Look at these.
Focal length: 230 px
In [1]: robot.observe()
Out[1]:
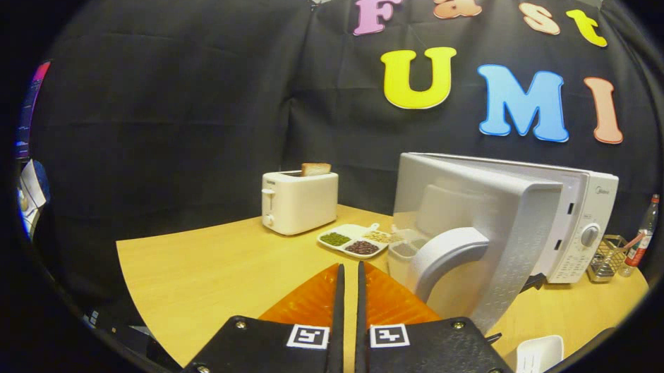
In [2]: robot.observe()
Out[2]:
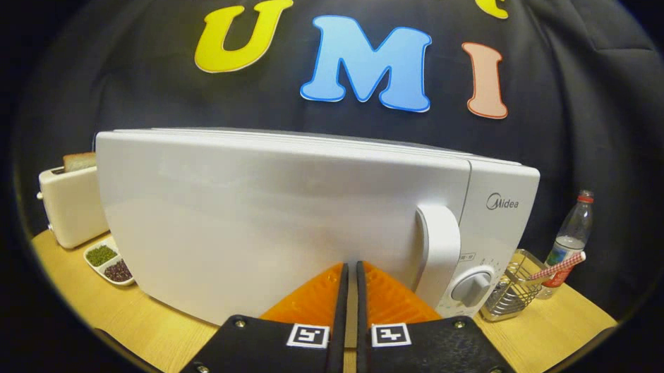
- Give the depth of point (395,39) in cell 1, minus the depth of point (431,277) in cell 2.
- 66.9 centimeters
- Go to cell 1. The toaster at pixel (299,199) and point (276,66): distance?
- approx. 80.4 centimeters
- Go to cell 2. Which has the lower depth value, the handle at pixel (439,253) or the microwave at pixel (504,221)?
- the handle
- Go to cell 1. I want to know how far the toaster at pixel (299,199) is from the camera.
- approx. 53.6 centimeters
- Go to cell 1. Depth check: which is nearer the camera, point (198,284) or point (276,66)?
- point (198,284)
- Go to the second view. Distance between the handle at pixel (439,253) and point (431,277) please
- approx. 1.8 centimeters
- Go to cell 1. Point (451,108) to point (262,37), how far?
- approx. 91.2 centimeters
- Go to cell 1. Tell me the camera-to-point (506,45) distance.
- approx. 50.6 centimeters
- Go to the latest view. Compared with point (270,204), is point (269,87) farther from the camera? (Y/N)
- Y
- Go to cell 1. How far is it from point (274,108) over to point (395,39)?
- approx. 64.7 centimeters
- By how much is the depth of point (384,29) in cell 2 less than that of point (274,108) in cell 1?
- 47.6 centimeters
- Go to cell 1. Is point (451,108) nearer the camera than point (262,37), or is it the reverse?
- point (451,108)
